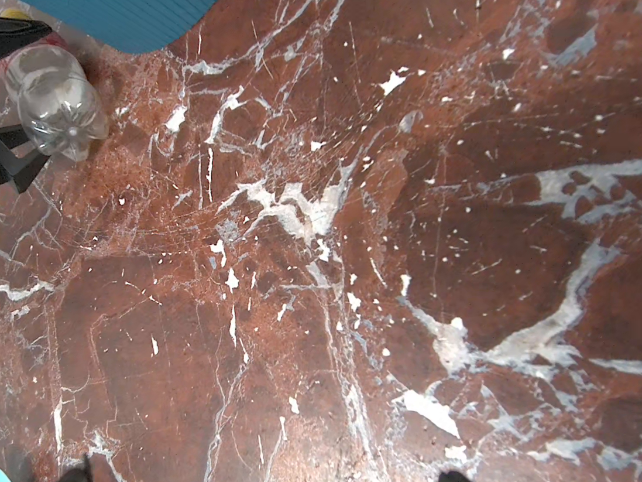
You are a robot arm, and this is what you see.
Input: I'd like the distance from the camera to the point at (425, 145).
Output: Approx. 21.4 cm
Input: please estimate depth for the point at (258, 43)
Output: Approx. 26.2 cm
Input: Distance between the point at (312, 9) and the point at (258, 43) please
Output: Approx. 3.9 cm
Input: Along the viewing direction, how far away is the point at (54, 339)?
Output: Approx. 32.4 cm
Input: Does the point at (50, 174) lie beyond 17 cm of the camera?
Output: Yep
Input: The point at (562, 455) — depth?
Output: Approx. 17.8 cm
